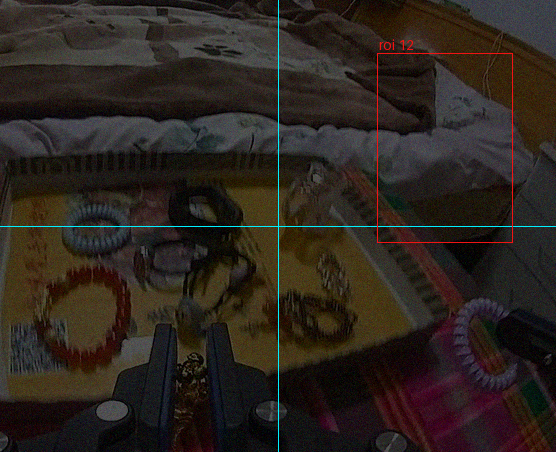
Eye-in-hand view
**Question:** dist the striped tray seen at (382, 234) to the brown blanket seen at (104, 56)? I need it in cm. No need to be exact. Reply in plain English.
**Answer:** Around 74 cm, point to point.

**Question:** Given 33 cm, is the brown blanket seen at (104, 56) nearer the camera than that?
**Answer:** No.

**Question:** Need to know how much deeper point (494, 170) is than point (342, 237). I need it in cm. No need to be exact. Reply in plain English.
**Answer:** Depth difference is 57 cm.

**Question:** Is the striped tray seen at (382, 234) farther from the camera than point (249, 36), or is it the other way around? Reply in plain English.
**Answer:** Point (249, 36) lies farther out.

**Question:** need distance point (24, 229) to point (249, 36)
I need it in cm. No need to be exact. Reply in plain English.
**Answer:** They're about 128 cm apart.

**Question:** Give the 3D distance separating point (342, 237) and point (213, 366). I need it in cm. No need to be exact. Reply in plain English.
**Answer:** Somewhere around 29 cm.

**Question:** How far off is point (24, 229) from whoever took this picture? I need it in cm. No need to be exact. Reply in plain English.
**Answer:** I'd say 26 cm.

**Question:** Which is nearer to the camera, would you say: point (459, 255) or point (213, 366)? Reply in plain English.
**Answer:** It's point (213, 366).

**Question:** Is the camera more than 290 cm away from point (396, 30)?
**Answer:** No.

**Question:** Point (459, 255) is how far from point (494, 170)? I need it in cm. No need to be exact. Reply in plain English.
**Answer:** Estimated: 32 cm.

